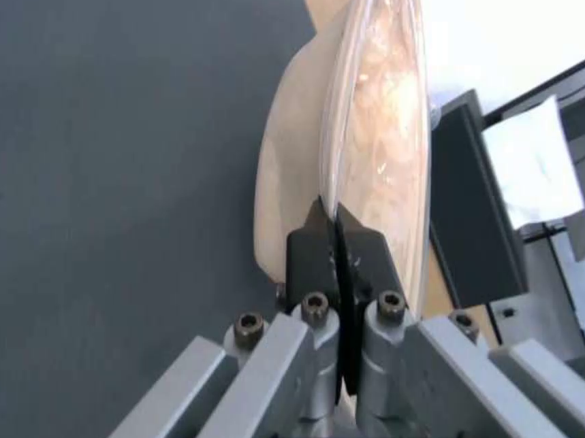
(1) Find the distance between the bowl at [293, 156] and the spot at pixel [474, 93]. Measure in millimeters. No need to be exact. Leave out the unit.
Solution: 405
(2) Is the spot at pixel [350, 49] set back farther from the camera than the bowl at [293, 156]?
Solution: nope
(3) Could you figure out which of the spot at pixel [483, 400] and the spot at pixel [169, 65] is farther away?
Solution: spot at pixel [169, 65]
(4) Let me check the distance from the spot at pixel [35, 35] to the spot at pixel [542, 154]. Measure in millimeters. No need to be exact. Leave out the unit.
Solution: 518
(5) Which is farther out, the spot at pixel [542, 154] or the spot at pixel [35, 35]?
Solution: spot at pixel [542, 154]
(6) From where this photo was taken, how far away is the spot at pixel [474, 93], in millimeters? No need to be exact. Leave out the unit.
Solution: 462
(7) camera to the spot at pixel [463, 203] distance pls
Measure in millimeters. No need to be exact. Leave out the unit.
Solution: 413
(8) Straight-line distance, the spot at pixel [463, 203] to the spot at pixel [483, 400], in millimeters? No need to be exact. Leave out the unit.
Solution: 395
